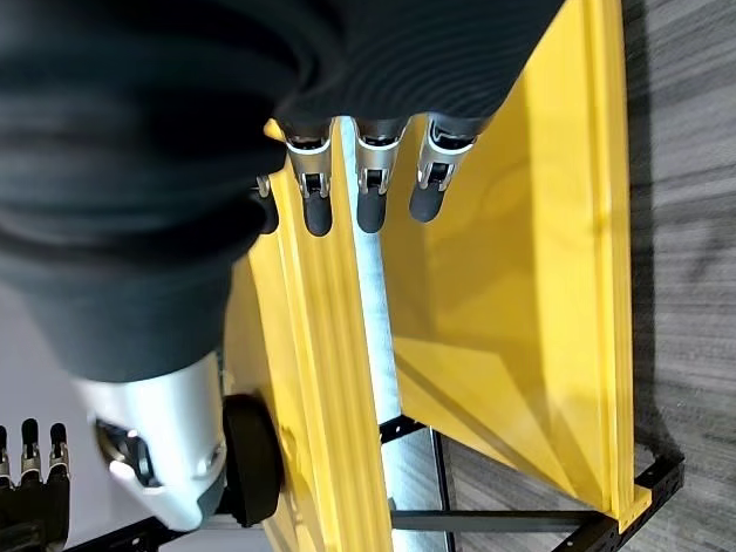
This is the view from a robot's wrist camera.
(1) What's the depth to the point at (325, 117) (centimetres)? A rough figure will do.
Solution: 8 cm
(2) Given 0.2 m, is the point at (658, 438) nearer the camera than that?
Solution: No
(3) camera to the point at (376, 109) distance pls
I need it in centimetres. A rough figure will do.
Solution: 8 cm
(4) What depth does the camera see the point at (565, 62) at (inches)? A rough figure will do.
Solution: 16 in
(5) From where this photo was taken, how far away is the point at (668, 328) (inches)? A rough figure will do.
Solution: 21 in
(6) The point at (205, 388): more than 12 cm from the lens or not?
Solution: No
